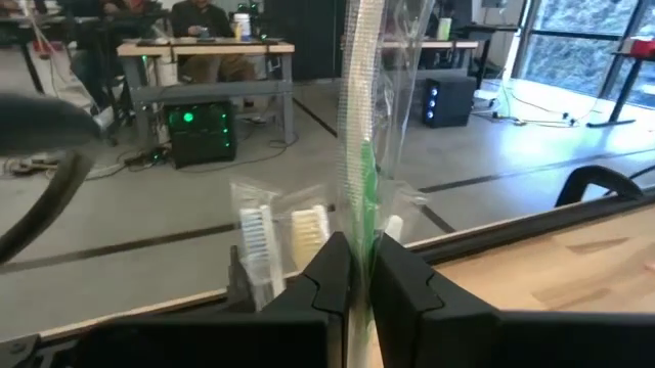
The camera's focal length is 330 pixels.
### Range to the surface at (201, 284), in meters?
1.535m.

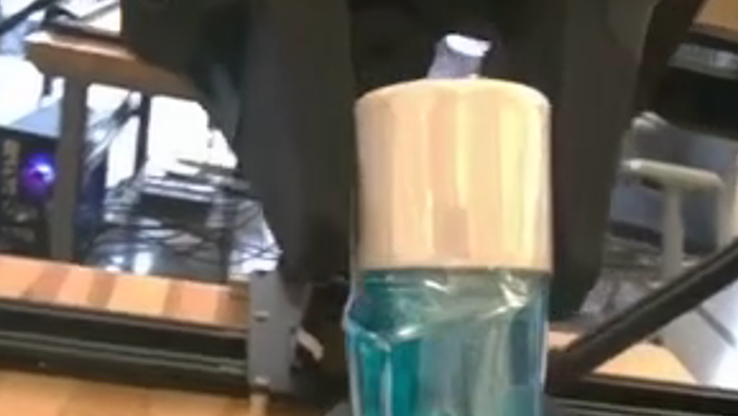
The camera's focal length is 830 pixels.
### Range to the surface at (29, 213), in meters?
2.214m.

